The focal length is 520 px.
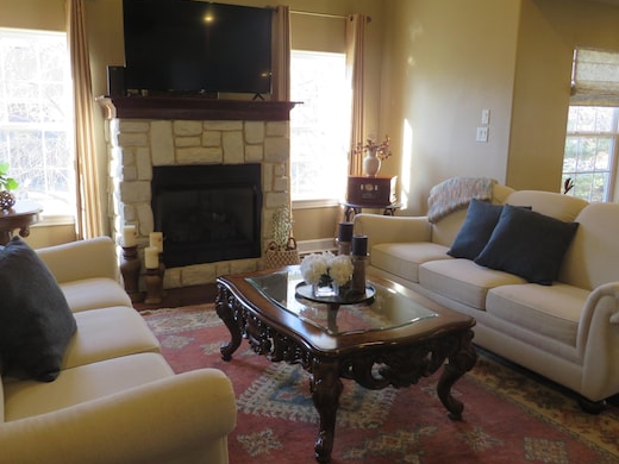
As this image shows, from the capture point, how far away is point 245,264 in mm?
4656

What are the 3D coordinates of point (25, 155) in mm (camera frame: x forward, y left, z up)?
(4208, 2327, 629)

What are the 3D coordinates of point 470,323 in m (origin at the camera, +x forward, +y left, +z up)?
(2.27, -0.69, -0.39)

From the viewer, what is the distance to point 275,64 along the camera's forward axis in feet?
15.9

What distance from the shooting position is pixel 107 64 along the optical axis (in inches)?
167

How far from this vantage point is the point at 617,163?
5.36m

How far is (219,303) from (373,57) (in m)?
3.58

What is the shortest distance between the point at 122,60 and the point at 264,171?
150 centimetres

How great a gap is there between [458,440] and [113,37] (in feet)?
12.7

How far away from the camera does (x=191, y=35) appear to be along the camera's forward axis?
13.9 ft

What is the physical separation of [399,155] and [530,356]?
3081mm

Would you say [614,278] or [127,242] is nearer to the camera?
[614,278]

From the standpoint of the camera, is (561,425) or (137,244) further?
(137,244)

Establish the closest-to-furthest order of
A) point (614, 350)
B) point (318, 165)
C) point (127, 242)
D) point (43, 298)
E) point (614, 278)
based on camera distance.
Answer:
point (43, 298)
point (614, 350)
point (614, 278)
point (127, 242)
point (318, 165)

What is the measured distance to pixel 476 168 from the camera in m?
4.50

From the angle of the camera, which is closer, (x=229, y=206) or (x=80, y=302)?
(x=80, y=302)

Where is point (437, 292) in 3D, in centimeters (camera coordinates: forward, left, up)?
(332, -80, -38)

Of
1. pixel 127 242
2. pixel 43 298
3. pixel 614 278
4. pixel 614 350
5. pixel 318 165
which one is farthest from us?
pixel 318 165

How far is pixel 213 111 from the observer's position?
167 inches

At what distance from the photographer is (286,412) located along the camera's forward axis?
242 centimetres

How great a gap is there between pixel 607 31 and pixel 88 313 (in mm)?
4868

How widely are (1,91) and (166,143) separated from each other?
4.46 feet

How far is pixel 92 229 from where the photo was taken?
14.0ft
